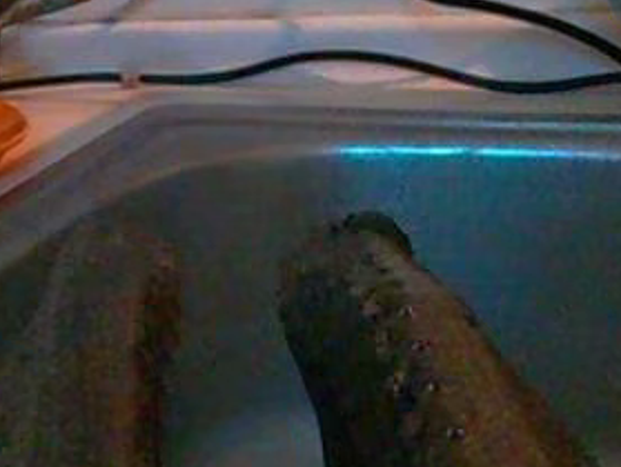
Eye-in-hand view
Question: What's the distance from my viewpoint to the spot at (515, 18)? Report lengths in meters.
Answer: 0.45 m.

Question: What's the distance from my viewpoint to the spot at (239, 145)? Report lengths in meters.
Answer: 0.42 m.

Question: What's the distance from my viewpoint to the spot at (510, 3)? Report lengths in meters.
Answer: 0.45 m.

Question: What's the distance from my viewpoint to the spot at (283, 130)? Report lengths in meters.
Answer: 0.43 m.

